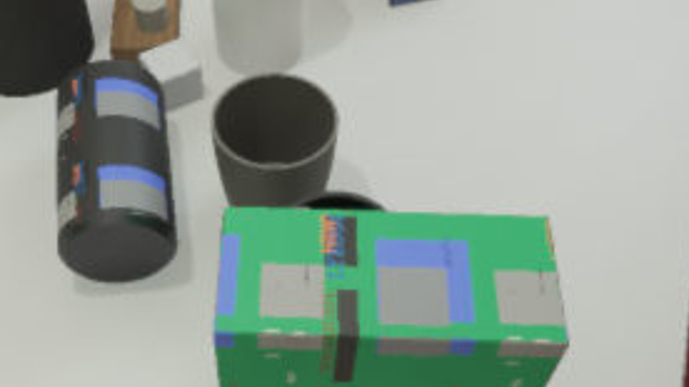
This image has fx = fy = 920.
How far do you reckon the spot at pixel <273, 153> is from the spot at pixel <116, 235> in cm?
~12.9 cm.
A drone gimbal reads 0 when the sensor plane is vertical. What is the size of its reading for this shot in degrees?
~52°.
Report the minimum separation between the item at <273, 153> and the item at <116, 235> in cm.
~2.7 cm.
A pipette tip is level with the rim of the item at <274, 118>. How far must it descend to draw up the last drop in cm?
~6.9 cm.
